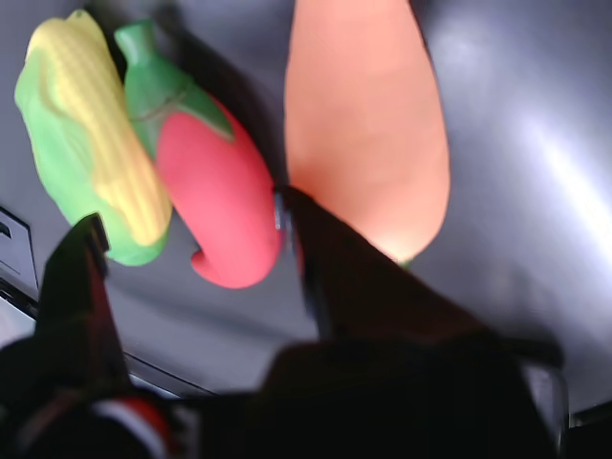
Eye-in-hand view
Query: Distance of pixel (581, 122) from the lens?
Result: 11.0 cm
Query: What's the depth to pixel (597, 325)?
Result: 20.4 cm
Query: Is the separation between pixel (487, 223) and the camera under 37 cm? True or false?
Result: true
